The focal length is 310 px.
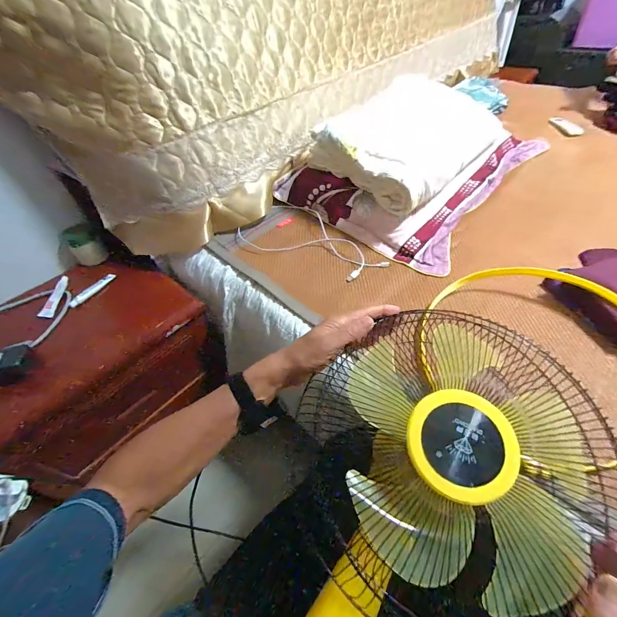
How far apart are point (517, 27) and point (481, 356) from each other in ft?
7.93

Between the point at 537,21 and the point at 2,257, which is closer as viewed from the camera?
the point at 2,257

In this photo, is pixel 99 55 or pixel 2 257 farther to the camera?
pixel 2 257

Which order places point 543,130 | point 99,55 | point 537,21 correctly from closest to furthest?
point 99,55, point 543,130, point 537,21

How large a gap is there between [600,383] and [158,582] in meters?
1.03

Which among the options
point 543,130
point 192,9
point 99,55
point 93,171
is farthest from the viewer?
point 543,130

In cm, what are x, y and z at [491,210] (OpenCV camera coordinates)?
(46.4, -24.8, 78.3)

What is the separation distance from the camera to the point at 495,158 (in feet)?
2.85

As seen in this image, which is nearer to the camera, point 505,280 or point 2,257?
point 505,280

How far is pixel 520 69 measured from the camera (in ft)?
5.51

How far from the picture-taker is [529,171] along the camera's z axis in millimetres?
864

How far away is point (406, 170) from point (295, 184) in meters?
0.32

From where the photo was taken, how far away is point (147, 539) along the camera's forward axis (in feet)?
2.47

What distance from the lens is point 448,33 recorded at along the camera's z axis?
3.668 ft

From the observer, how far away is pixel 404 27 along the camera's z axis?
1007 mm

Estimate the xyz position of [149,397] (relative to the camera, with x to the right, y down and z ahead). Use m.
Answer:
(-0.400, 0.224, 0.777)

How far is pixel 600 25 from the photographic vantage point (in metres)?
1.58

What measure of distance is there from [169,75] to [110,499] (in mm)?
723

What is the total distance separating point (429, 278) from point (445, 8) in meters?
1.09

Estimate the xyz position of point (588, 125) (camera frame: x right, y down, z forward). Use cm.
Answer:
(93.3, -60.9, 102.9)

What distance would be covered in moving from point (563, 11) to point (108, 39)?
2593 mm

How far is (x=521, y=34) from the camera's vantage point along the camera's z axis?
72.08 inches

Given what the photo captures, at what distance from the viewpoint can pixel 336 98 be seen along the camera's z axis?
87.9cm
